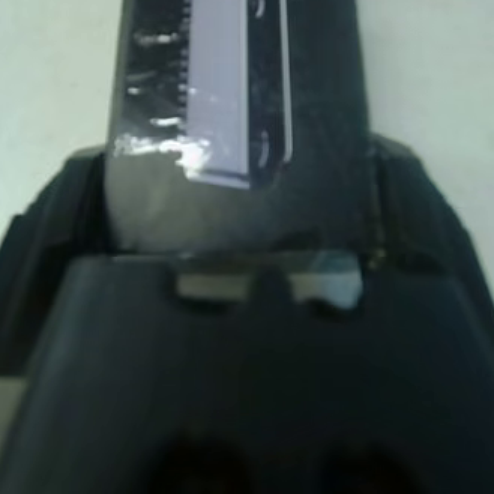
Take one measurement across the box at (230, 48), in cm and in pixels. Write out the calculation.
Actual size: about 5.4 cm
Edges: (119, 49), (359, 47)
Size in pixels = sqrt((359 - 119)^2 + (49 - 47)^2) = 240 px
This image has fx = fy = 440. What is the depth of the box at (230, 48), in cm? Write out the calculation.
Distance from the camera = focal length * actual size / size in pixels = 440 * 5.4 / 240 = 9.9 cm
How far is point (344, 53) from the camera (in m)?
0.098
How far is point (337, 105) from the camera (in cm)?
9.3
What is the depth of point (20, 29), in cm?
15.4
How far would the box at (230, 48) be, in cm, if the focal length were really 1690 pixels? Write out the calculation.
Distance from the camera = focal length * actual size / size in pixels = 1690 * 5.4 / 240 = 38.0 cm
